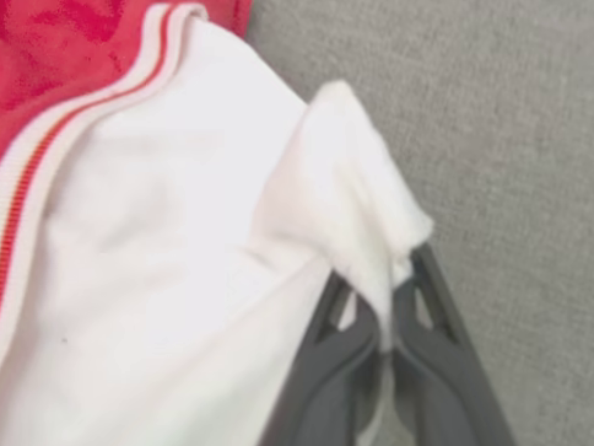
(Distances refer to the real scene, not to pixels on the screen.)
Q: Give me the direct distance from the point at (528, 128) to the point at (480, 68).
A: around 2.7 cm
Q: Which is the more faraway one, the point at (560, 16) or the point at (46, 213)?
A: the point at (560, 16)
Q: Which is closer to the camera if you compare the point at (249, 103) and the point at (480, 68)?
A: the point at (249, 103)
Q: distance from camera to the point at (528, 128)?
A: around 19.3 cm
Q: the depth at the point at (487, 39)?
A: around 20.4 cm
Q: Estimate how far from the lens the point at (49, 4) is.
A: around 18.6 cm
